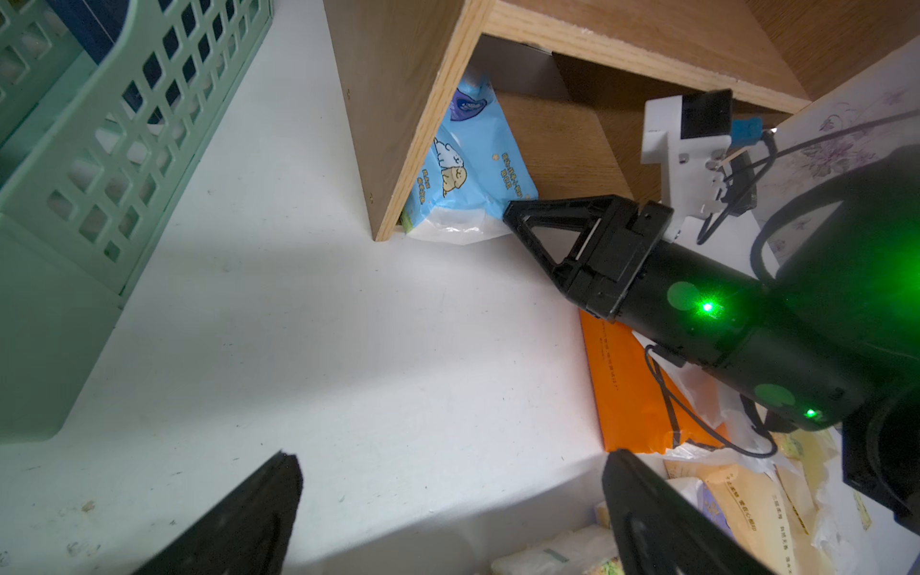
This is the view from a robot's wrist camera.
| fingertip distance (the orange pack) | 218 mm |
